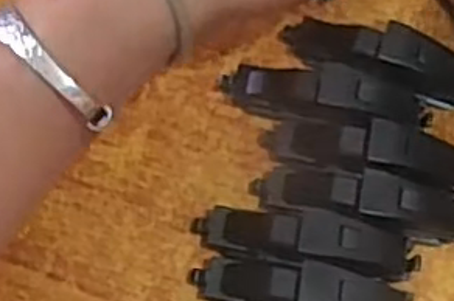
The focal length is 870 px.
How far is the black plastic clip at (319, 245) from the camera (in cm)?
32.3
